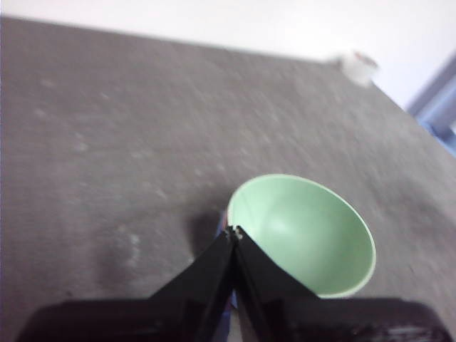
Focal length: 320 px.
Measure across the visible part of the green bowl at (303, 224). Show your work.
Physical size ≈ 15.1 cm
Edges: (248, 181), (368, 279)
Apparent size = √((368 − 248)² + (279 − 181)²) = 155 px
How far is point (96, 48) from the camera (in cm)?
62.6
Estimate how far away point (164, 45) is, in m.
0.737
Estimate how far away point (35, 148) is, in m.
0.416
